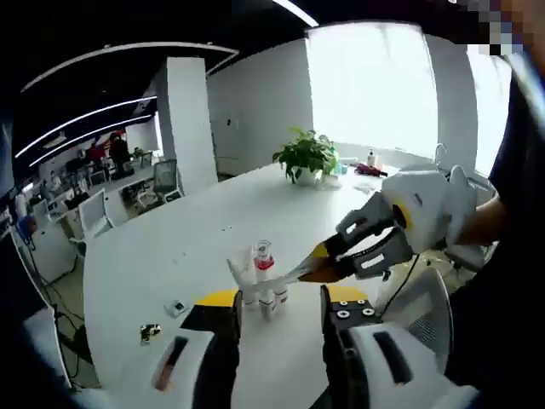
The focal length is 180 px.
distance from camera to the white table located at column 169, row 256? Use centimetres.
~55.9 cm
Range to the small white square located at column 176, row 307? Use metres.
~0.366 m
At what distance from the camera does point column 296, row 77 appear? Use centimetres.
~221.1 cm
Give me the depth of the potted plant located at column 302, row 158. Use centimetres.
~102.3 cm
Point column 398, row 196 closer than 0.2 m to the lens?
yes
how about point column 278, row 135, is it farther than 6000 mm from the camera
no
